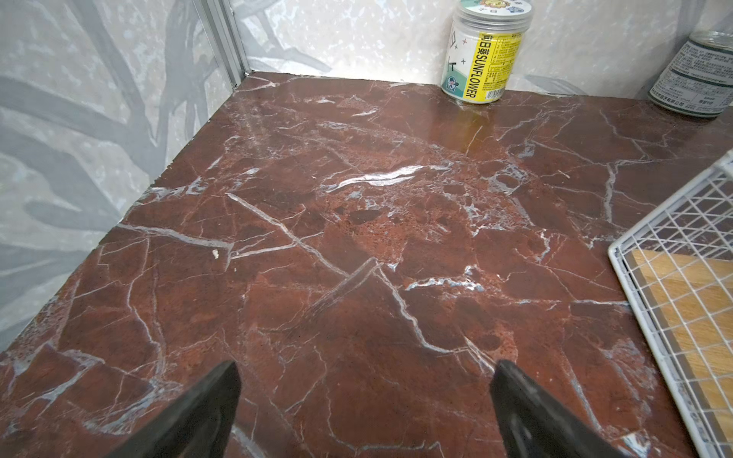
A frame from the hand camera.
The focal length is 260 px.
Is the gripper to the left of the small can at (490, 27) in the image? Answer yes or no.
yes
How much does the wrist need to advance for the fingertips to be even with the small can at (490, 27)? In mm, please. Digits only.
266
in the cam frame, jaws up or down toward the small can at (490, 27)
up
